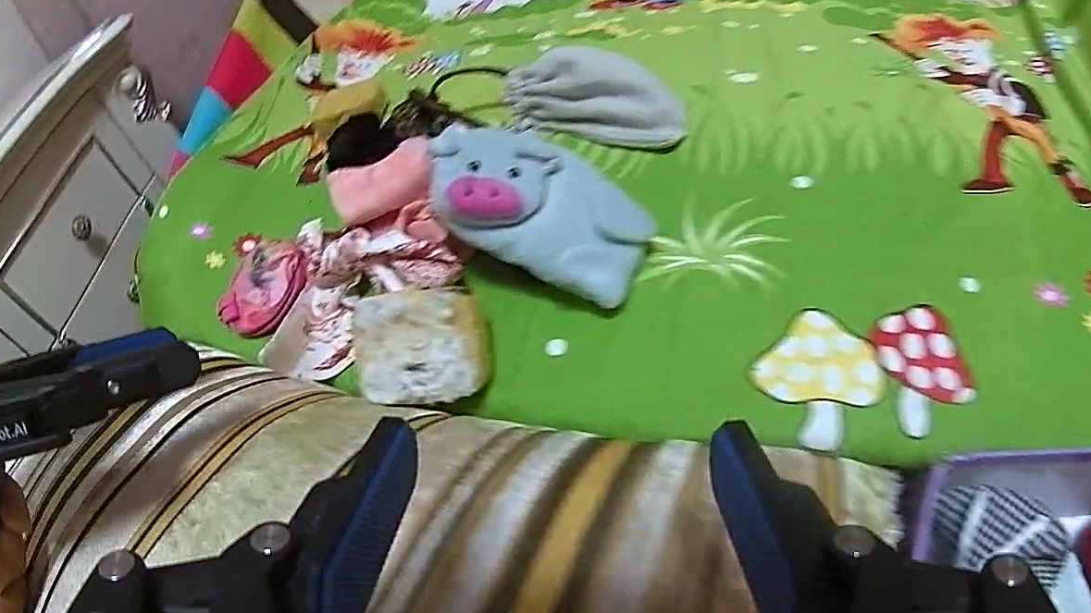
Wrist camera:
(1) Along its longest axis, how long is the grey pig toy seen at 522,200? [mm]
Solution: 123
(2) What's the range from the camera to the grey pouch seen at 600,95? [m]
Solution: 0.380
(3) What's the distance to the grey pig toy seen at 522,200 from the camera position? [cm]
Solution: 28.1
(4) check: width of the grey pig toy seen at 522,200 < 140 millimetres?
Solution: yes
